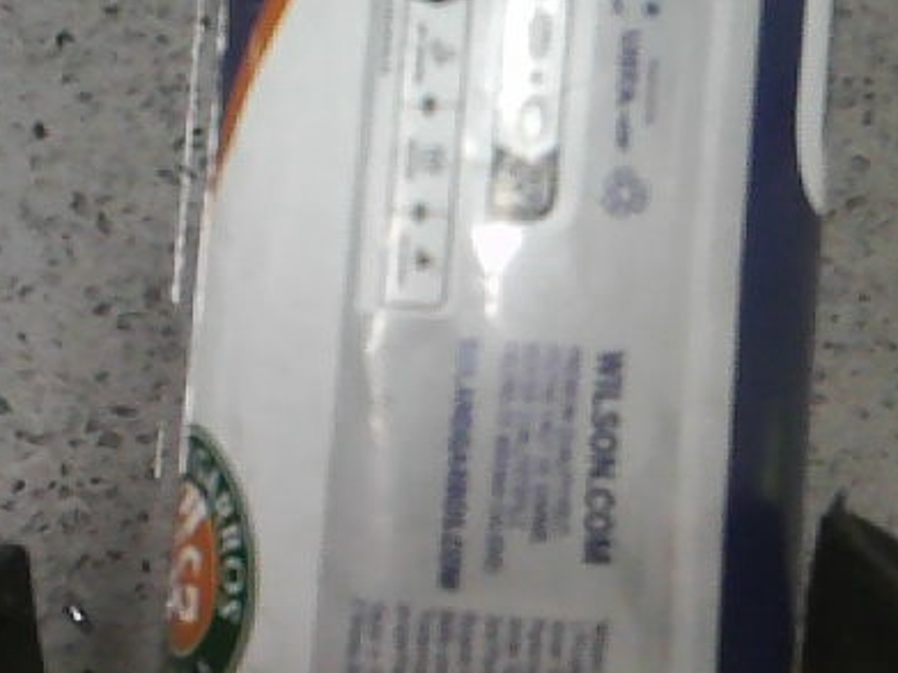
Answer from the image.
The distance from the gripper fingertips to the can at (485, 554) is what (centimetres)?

From the fingertips, the distance to the can at (485, 554) comes to 3.5 centimeters.

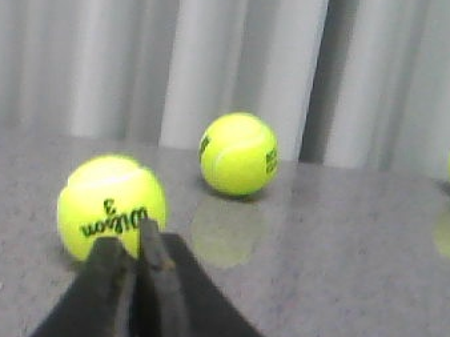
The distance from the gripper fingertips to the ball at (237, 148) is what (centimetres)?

From the fingertips, the distance to the ball at (237, 148) comes to 41.2 centimeters.

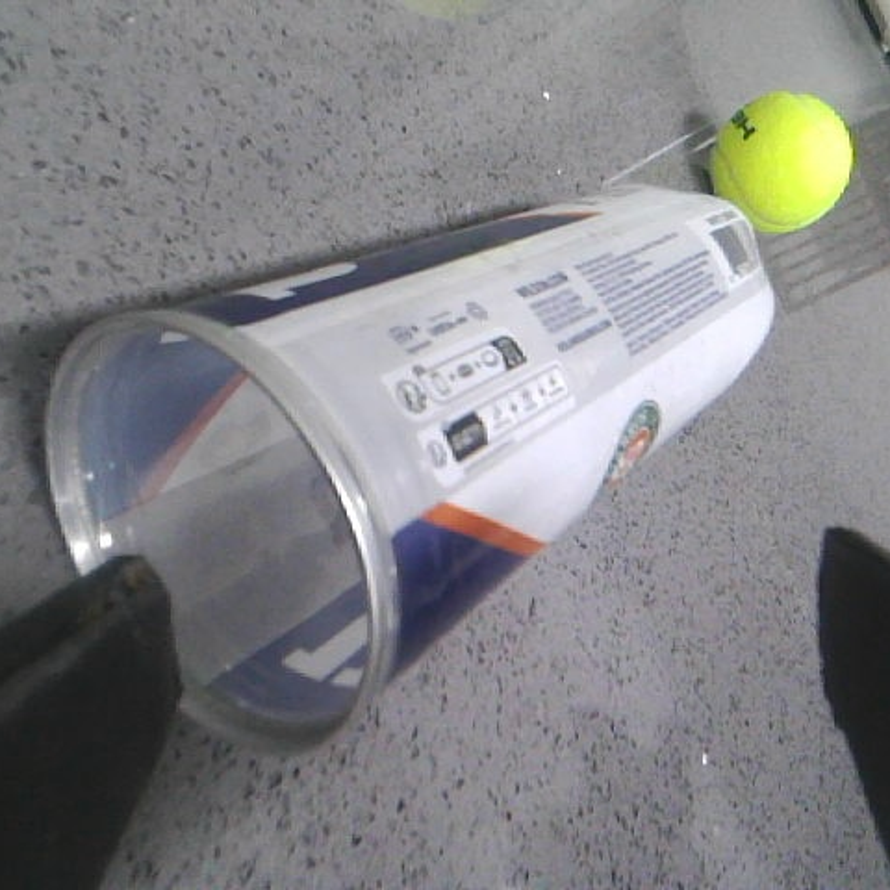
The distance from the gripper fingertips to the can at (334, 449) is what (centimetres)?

From the fingertips, the distance to the can at (334, 449) comes to 3.5 centimeters.

